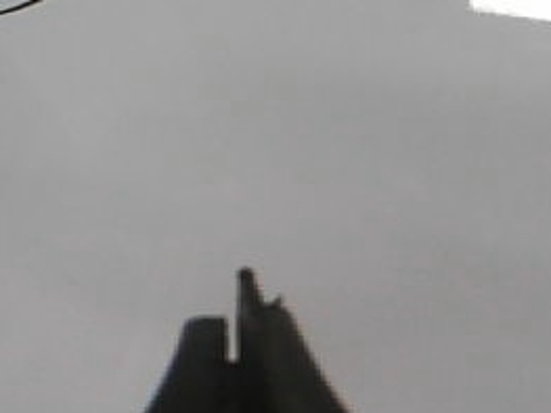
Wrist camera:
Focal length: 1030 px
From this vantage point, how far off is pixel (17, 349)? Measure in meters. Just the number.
0.424
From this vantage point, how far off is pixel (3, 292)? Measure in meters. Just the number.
0.422
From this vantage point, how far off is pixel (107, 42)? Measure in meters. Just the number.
0.396
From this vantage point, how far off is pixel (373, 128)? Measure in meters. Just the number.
0.375
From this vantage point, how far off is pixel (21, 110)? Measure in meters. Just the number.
0.409
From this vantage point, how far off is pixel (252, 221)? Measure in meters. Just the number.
0.391
